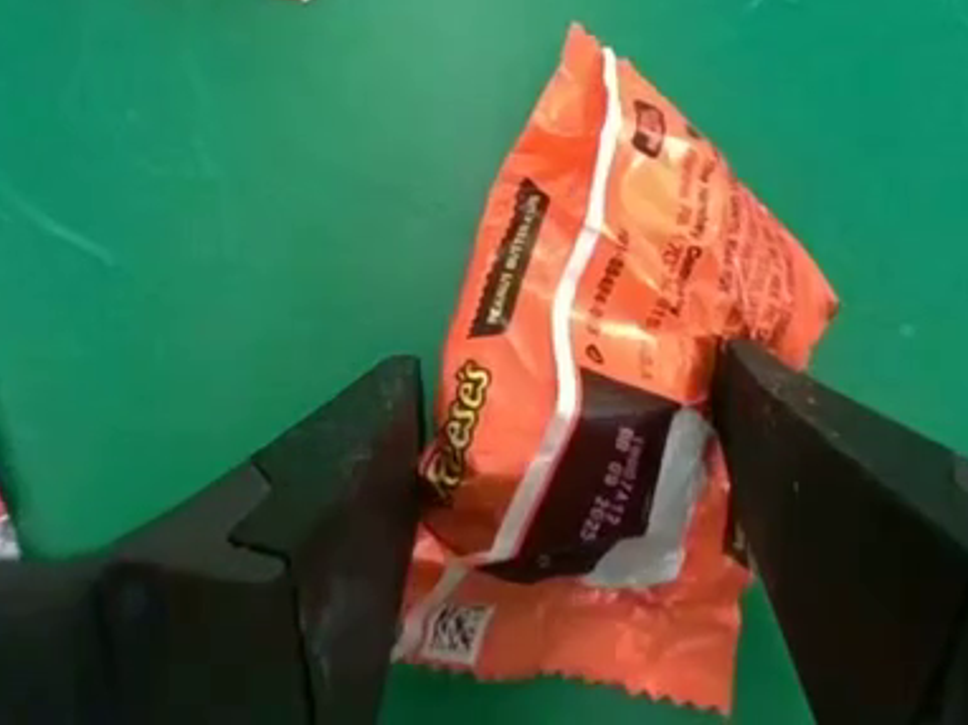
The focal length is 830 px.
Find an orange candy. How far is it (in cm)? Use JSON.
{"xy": [619, 356], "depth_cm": 9.7}
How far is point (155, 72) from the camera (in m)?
0.123
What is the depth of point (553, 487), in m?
0.094
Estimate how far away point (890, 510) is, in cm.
6.9
